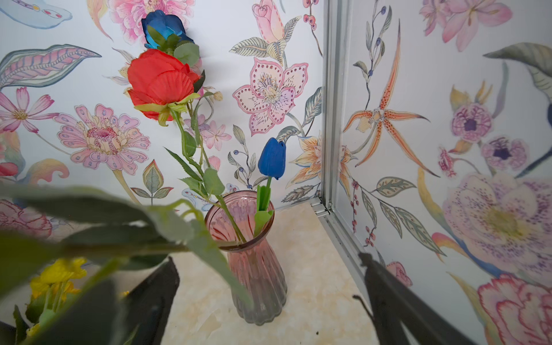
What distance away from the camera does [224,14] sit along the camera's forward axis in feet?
1.12

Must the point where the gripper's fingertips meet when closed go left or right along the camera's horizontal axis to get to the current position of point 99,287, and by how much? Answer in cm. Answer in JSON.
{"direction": "left", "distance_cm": 5.8}

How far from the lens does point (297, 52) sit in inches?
15.71

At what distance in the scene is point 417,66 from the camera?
0.837ft

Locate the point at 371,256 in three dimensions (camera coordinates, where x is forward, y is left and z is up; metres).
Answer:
(0.459, -0.243, -0.203)

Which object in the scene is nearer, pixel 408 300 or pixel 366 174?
pixel 408 300

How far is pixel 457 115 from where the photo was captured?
0.727 ft

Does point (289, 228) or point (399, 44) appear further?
point (289, 228)

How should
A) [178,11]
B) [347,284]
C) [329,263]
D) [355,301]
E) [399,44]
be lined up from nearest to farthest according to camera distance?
[399,44], [178,11], [355,301], [347,284], [329,263]

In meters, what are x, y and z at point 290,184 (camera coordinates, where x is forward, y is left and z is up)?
(0.557, -0.060, -0.051)

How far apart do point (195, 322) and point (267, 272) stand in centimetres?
19.8

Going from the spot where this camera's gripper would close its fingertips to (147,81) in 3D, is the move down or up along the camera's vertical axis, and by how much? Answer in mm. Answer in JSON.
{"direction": "up", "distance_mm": 141}

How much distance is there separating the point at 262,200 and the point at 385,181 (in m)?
0.25

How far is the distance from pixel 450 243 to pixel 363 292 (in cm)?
17.9

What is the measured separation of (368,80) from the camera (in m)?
0.35

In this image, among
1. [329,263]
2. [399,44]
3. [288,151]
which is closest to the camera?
[399,44]

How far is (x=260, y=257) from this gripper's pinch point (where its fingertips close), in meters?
0.19

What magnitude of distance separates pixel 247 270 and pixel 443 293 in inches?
11.69

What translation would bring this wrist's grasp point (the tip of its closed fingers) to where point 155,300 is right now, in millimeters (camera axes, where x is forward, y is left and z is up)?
(-15, 48, -2)

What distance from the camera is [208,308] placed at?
37.8 cm

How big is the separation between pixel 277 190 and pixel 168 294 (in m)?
0.47

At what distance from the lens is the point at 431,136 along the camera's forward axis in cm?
25.7

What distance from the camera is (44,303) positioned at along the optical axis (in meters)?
0.32

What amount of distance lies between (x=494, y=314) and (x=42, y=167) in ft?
2.48

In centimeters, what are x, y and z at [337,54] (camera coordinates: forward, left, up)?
(38.6, -13.7, 20.7)

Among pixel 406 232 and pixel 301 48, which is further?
pixel 301 48

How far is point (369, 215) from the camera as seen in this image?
0.43 meters
